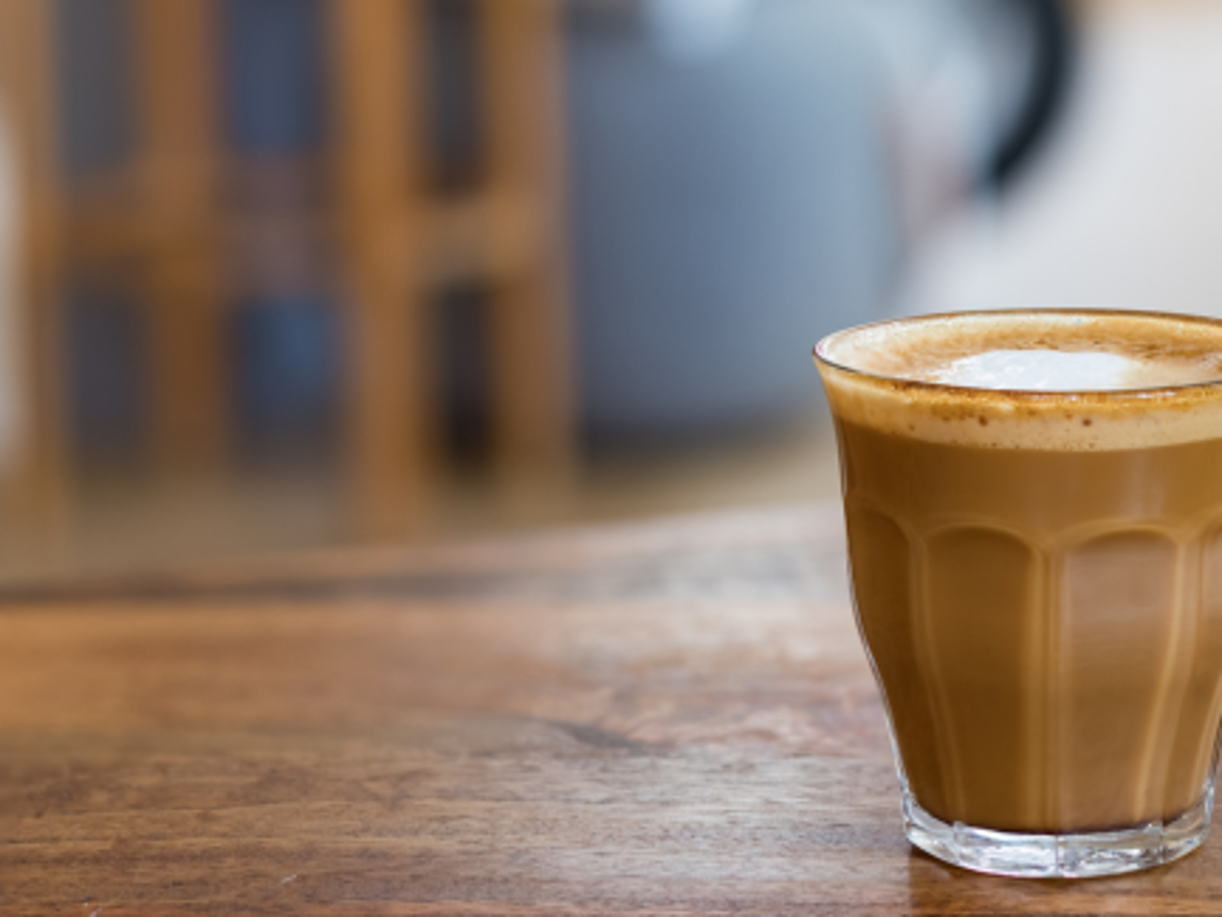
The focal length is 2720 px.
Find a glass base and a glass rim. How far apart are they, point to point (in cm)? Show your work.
Glass base: pixel (1056, 847), depth ≈ 44.2 cm
Glass rim: pixel (1056, 393), depth ≈ 42.1 cm
Offset in the image plane ≈ 7.3 cm
Depth offset = 44.2 − 42.1 = 2.1 cm
Straight-line distance = √(offset in the image plane² + depth offset²) = √(7.3² + 2.1²) = 7.6 cm
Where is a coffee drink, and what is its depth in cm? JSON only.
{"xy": [1056, 565], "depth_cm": 43.2}
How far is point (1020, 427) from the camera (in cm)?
42.3
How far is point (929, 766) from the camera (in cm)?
45.2
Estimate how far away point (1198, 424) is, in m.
0.43
